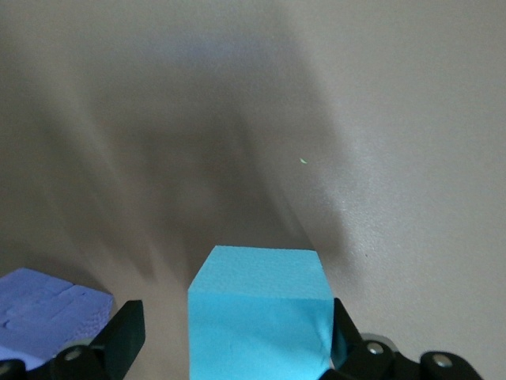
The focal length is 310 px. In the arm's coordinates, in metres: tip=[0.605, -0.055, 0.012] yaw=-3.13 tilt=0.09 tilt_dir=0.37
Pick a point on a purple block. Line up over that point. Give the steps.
Purple block: at (48, 312)
Going straight down, the gripper lands at: (234, 302)
Offset right in the image ≈ -0.099 m
Offset up in the image ≈ -0.003 m
Image right, in the arm's axes = (cos(yaw), sin(yaw)) = (cos(-3.13), sin(-3.13)) = (-1.000, -0.012)
Image up, in the arm's axes = (-sin(yaw), cos(yaw)) = (0.012, -1.000)
Move = offset right × image right + offset up × image up = -0.099 × (-1.000, -0.012) + (-0.003) × (0.012, -1.000) = (0.099, 0.004) m
Target = tip + move = (0.605, -0.055) + (0.099, 0.004) = (0.704, -0.051) m
Distance to move = √(0.099² + 0.004²) = 0.099 m
Lined up before moving (within 0.02 m)? 0.099 ≥ 0.02, so no
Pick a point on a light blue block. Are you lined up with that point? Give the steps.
Light blue block: at (261, 302)
Going straight down, the gripper lands at: (234, 302)
Offset right in the image ≈ 0.016 m
Offset up in the image ≈ 0.023 m
Image right, in the arm's axes = (cos(yaw), sin(yaw)) = (cos(-3.13), sin(-3.13)) = (-1.000, -0.012)
Image up, in the arm's axes = (-sin(yaw), cos(yaw)) = (0.012, -1.000)
Move = offset right × image right + offset up × image up = 0.016 × (-1.000, -0.012) + 0.023 × (0.012, -1.000) = (-0.016, -0.023) m
Target = tip + move = (0.605, -0.055) + (-0.016, -0.023) = (0.589, -0.078) m
Distance to move = √((-0.016)² + (-0.023)²) = 0.028 m
Lined up (within 0.02 m)? 0.028 ≥ 0.02, so no
